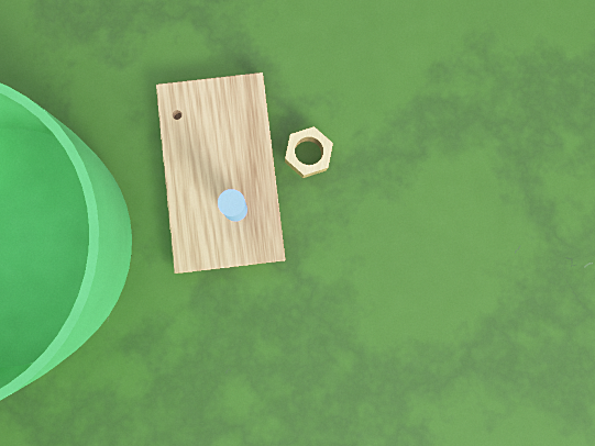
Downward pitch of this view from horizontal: 85 deg
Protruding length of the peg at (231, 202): 43 mm
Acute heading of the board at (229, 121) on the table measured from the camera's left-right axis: 83 deg
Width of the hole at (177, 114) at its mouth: 6 mm
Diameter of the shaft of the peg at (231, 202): 14 mm
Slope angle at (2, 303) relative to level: 0 deg
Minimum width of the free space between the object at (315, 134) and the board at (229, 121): 7 mm
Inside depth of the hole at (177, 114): 8 mm
